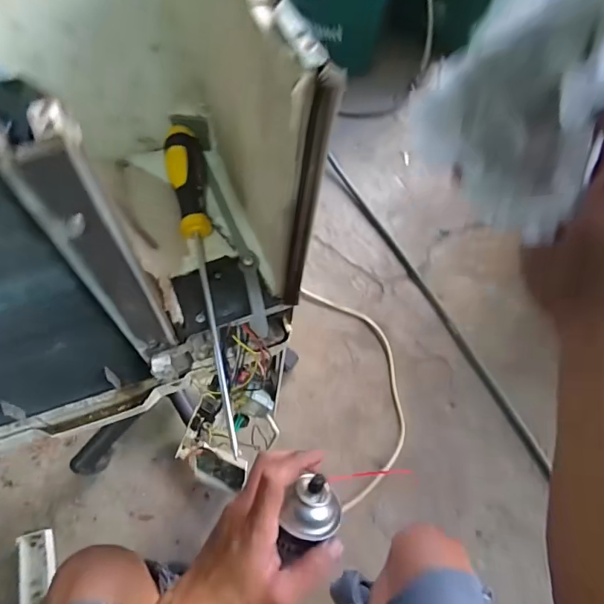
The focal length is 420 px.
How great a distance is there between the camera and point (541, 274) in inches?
11.76

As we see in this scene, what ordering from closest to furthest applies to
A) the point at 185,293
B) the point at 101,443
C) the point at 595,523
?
the point at 595,523
the point at 185,293
the point at 101,443

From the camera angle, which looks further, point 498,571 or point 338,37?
point 338,37

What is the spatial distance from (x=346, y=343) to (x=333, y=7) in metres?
0.995

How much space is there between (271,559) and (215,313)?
0.688 feet

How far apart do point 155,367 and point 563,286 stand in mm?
316

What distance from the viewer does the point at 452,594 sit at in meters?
0.509

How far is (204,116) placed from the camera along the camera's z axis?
0.417 m

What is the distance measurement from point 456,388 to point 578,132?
0.796 m

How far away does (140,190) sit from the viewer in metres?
0.426

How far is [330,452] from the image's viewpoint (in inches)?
35.35

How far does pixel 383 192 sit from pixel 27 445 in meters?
1.093

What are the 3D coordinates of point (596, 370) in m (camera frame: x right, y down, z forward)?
(0.180, 0.045, 0.280)

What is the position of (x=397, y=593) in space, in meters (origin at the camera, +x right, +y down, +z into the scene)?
(0.124, 0.387, 0.528)

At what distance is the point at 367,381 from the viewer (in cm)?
97.4

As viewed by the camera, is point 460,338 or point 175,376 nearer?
point 175,376

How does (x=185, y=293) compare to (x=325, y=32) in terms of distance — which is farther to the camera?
(x=325, y=32)

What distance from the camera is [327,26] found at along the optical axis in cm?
136.4

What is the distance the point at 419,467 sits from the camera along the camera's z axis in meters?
0.899

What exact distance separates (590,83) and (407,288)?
0.863 metres

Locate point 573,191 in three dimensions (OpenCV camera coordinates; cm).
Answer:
(15.5, -6.1, 27.4)

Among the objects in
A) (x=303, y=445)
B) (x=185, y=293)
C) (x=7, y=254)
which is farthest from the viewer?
(x=303, y=445)

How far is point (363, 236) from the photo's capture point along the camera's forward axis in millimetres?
1164
